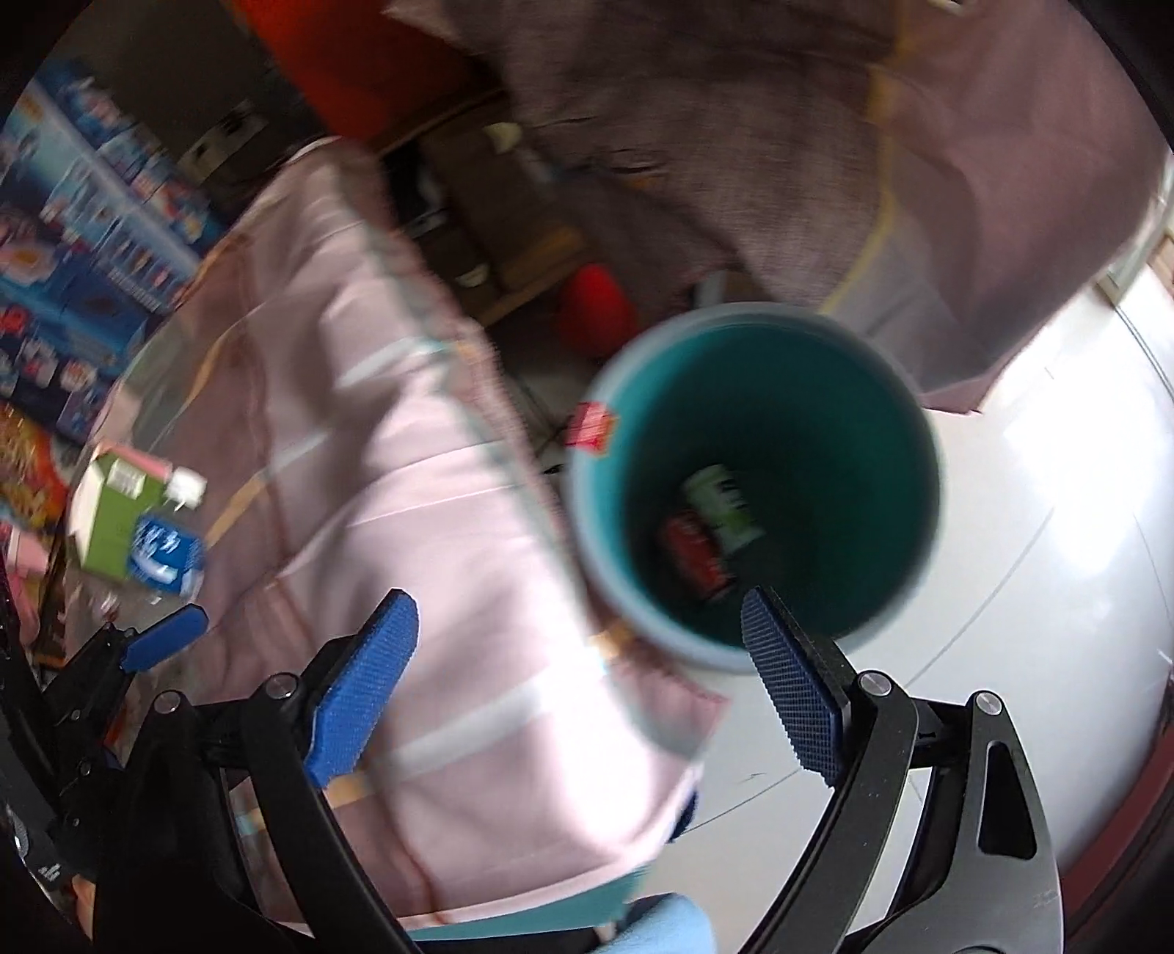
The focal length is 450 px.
Query: Give me the depth of the teal bin. (Unit: inches)
Result: The depth is 13.3 in.
Query: What's the end-to-end length of the red can (inches)?
Result: around 3.7 in
Query: Let me know whether the red can exceeds 4 in in width. Answer yes or no.
Result: No
Query: How far off is the red can at pixel (690, 548) from the teal bin at pixel (768, 392) (inches)?
Result: 6.8 in or so.
